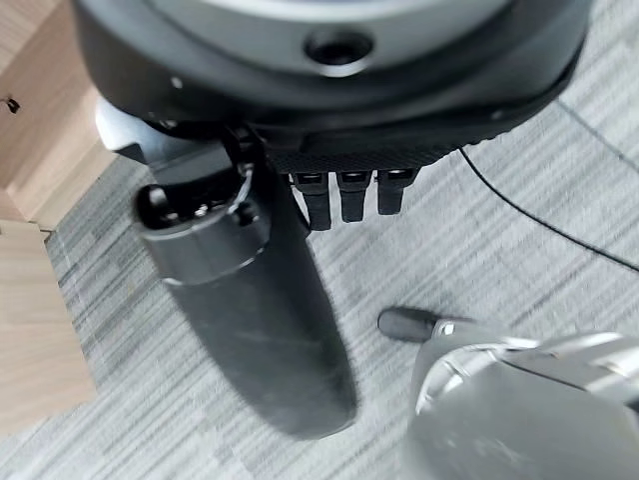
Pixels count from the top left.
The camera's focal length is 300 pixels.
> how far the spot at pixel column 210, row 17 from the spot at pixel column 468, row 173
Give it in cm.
63.0 centimeters.
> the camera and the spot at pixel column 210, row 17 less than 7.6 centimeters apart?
Yes.
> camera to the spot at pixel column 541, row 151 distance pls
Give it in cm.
55.0 centimeters.
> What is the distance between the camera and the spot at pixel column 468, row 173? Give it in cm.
57.8 centimeters.
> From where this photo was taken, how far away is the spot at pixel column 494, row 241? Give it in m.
0.565 meters.
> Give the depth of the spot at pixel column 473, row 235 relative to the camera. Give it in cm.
57.3 centimeters.
